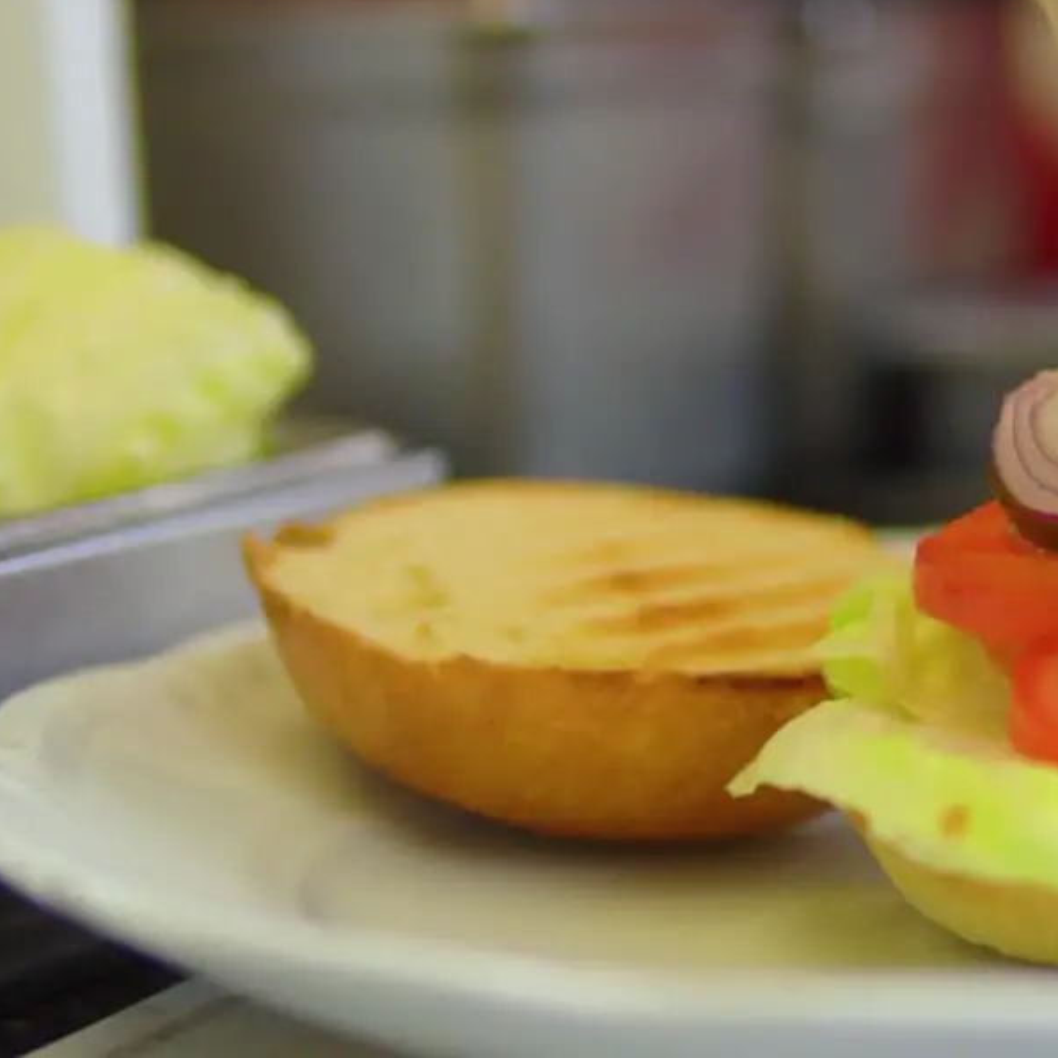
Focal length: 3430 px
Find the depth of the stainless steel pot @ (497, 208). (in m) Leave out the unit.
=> 1.22
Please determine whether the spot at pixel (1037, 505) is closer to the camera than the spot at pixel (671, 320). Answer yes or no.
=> yes
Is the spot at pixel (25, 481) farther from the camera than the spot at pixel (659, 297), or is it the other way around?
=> spot at pixel (659, 297)
